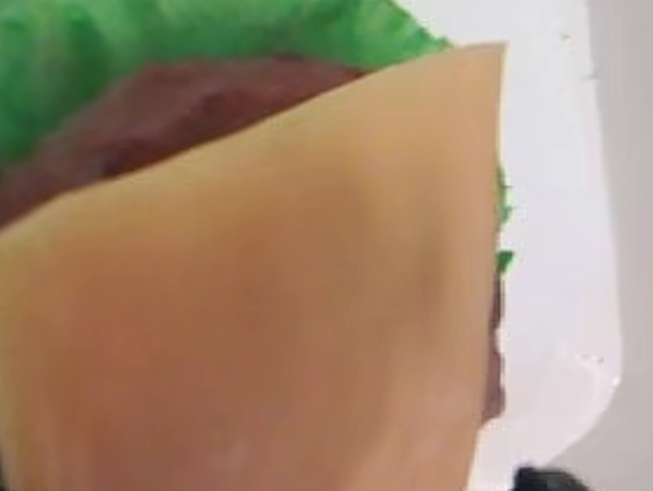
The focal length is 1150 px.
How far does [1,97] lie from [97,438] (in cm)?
5.4

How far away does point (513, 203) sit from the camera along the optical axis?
24.2cm

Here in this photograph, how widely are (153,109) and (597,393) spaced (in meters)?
0.179

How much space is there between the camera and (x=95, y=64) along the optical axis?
148 millimetres

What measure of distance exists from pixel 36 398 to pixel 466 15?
0.453 ft

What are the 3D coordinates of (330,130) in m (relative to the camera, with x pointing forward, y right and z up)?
(0.126, 0.000, 0.013)

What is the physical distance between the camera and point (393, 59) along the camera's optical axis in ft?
0.580

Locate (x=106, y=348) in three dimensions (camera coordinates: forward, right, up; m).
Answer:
(0.108, -0.021, -0.010)

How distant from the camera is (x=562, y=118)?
0.803ft

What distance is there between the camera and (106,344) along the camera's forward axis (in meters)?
0.108

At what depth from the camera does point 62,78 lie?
147 millimetres

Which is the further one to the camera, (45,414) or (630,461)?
(630,461)

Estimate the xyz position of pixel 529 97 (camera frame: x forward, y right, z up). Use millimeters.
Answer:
(235, 41, 30)

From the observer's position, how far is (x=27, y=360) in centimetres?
10.2

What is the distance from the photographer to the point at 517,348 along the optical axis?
0.854 feet

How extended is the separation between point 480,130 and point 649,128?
0.380 feet

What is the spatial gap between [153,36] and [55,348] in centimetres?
6.1

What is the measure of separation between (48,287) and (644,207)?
19.0 cm

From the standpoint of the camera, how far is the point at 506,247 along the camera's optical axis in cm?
24.6
